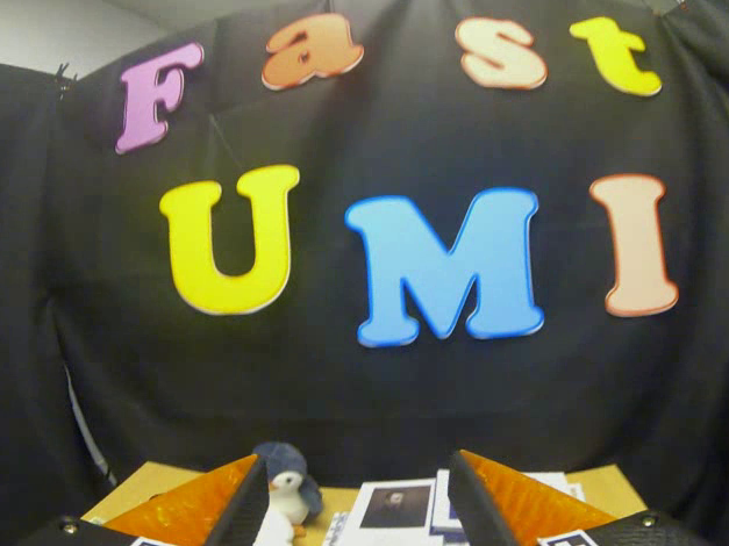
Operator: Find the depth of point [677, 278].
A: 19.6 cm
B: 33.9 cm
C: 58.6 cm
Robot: C: 58.6 cm
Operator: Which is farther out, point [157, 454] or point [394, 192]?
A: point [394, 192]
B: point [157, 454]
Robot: B: point [157, 454]
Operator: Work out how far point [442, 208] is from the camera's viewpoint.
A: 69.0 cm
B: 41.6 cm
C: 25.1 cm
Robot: A: 69.0 cm
